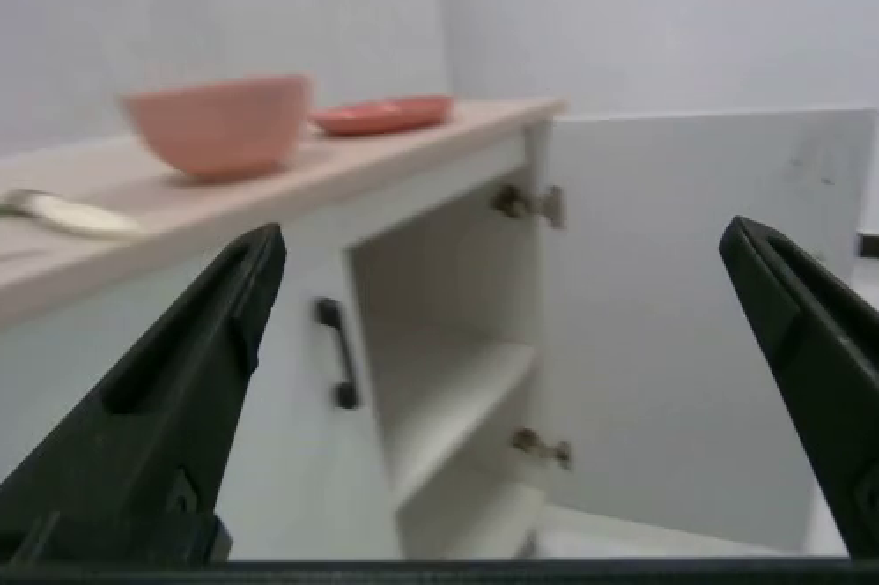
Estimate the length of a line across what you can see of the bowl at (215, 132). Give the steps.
Actual size ≈ 12.6 cm
Edges: (145, 142), (304, 120)
Apparent size = √((304 - 145)² + (142 - 120)²) = 161 px
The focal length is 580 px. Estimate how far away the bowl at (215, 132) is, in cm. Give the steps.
Distance from the camera = focal length · actual size / apparent size = 580 · 12.6 / 161 = 45.4 cm
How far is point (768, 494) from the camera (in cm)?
80.8
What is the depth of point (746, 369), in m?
0.761
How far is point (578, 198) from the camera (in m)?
0.776
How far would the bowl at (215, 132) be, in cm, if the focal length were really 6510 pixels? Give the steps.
Distance from the camera = focal length · actual size / apparent size = 6510 · 12.6 / 161 = 509.5 cm
